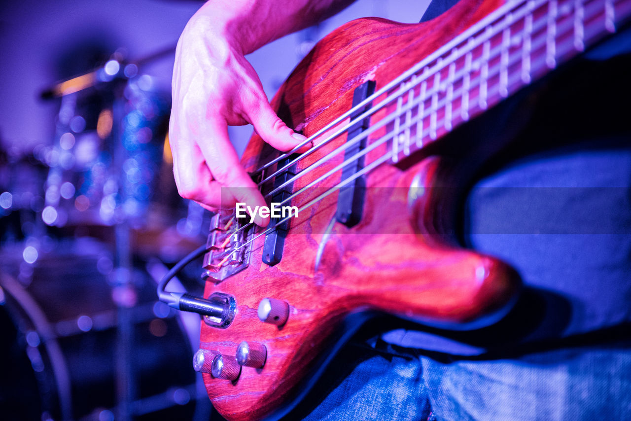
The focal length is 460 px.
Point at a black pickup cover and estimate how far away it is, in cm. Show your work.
Pixel: (357, 185)
Opposite edges: (347, 225), (365, 83)
Span in the image = sqrt((365 - 347)^2 + (225 - 83)^2) = 143 px
Real span ≈ 9.8 cm
Depth = focal length * real span / span in the image = 460 * 9.8 / 143 = 31.5 cm
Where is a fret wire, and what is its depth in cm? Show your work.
Pixel: (409, 119)
Opposite edges: (405, 155), (412, 74)
Span in the image = sqrt((412 - 405)^2 + (155 - 74)^2) = 81 px
Real span ≈ 5.0 cm
Depth = focal length * real span / span in the image = 460 * 5.0 / 81 = 28.4 cm
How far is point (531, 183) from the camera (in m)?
0.271
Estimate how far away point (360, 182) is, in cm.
31.5
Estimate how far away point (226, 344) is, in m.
0.396
